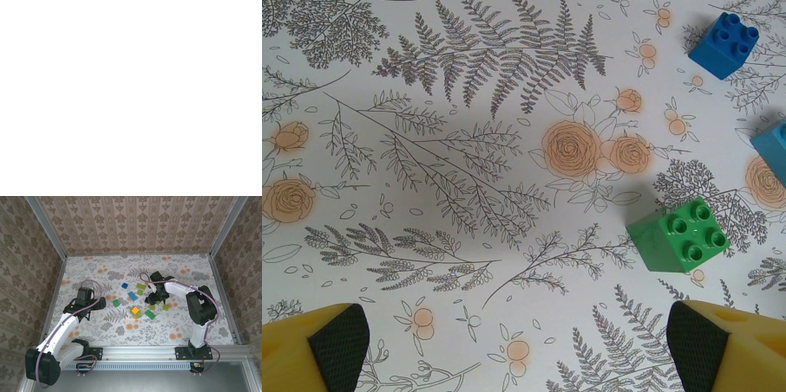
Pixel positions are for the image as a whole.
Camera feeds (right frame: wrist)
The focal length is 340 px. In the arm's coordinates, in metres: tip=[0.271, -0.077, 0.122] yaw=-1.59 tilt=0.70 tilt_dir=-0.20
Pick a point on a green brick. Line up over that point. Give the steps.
Green brick: pixel (681, 234)
Going straight down, the gripper lands at: (490, 295)
Offset right in the picture ≈ 0.098 m
Offset up in the picture ≈ 0.031 m
Picture right, in the arm's axes = (cos(yaw), sin(yaw)) = (cos(-1.59), sin(-1.59)) = (-0.019, -1.000)
Picture up, in the arm's axes = (-sin(yaw), cos(yaw)) = (1.000, -0.019)
Move = offset right × picture right + offset up × picture up = 0.098 × (-0.019, -1.000) + 0.031 × (1.000, -0.019) = (0.029, -0.099) m
New position = tip + move = (0.271, -0.077) + (0.029, -0.099) = (0.300, -0.176) m
Distance to move = √(0.029² + (-0.099)²) = 0.103 m
Already lined up (within 0.02 m)? 0.103 ≥ 0.02, so no
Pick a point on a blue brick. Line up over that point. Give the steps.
Blue brick: pixel (725, 44)
Going straight down, the gripper lands at: (490, 295)
Offset right in the picture ≈ 0.162 m
Offset up in the picture ≈ 0.164 m
Picture right, in the arm's axes = (cos(yaw), sin(yaw)) = (cos(-1.59), sin(-1.59)) = (-0.019, -1.000)
Picture up, in the arm's axes = (-sin(yaw), cos(yaw)) = (1.000, -0.019)
Move = offset right × picture right + offset up × picture up = 0.162 × (-0.019, -1.000) + 0.164 × (1.000, -0.019) = (0.161, -0.165) m
New position = tip + move = (0.271, -0.077) + (0.161, -0.165) = (0.432, -0.242) m
Distance to move = √(0.161² + (-0.165)²) = 0.231 m
Already lined up (within 0.02 m)? 0.231 ≥ 0.02, so no
